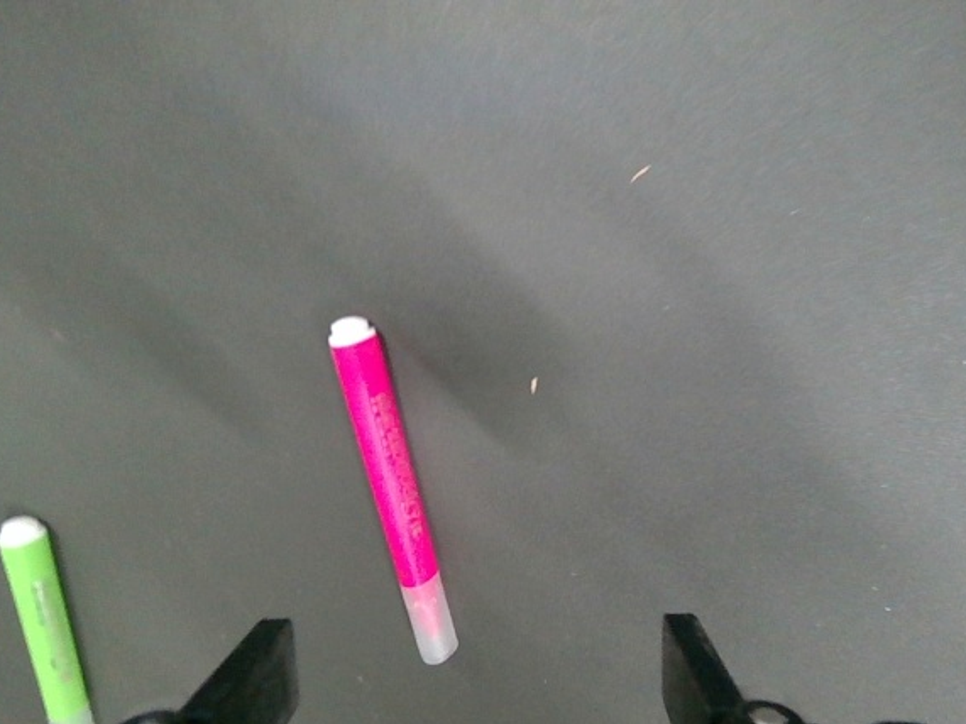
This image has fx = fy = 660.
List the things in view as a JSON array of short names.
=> ["pink marker", "green marker", "black gripper fingers", "small pale specks", "dark grey surface"]
How far should you strafe to line up with the green pen @ [44, 635]? Tell me briefly.
=> Looks like 19.0 centimetres to the left.
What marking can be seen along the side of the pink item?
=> There is faint, hard-to-read lettering running along its side.
is the gripper right of the pink marker @ [393, 488]
=> Yes.
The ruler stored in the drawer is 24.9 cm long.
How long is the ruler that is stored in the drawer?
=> The ruler in the drawer is 24.9 cm long.
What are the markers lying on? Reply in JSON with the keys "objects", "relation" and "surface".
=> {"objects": "markers", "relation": "on", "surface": "dark grey surface"}
